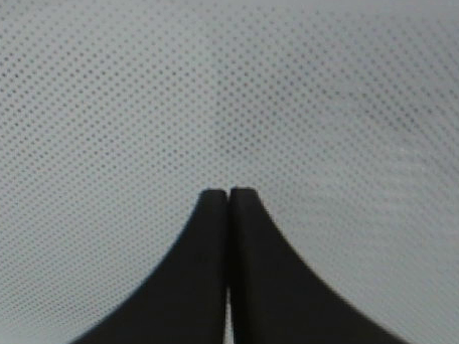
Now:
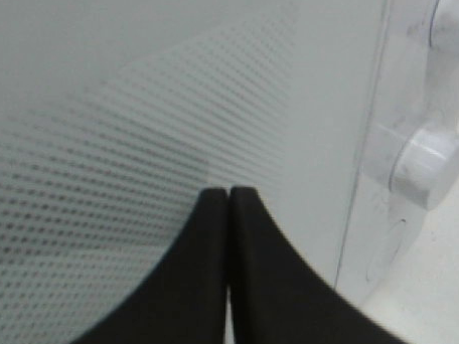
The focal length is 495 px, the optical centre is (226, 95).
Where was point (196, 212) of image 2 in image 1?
on the gripper
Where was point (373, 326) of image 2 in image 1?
on the gripper
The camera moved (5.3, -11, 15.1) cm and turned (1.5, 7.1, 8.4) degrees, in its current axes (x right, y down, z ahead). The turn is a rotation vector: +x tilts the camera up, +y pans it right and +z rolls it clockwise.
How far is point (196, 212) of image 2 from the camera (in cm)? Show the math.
In image 1: it moves with the camera, so can't triangulate
Estimated depth: about 10.3 cm
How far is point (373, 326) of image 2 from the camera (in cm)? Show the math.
In image 1: it moves with the camera, so can't triangulate
Estimated depth: about 6.6 cm
